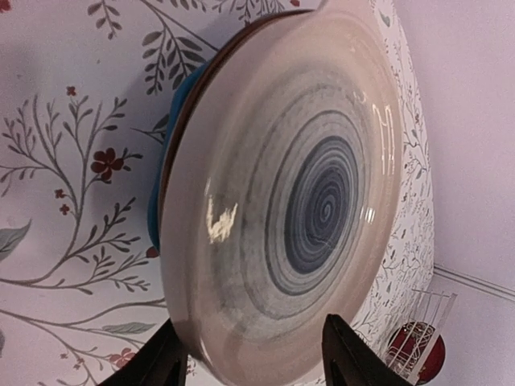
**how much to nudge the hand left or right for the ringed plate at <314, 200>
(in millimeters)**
28 millimetres to the right

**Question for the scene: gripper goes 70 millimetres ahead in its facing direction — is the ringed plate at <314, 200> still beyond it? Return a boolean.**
false

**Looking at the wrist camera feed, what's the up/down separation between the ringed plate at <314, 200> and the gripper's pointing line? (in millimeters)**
26 millimetres up

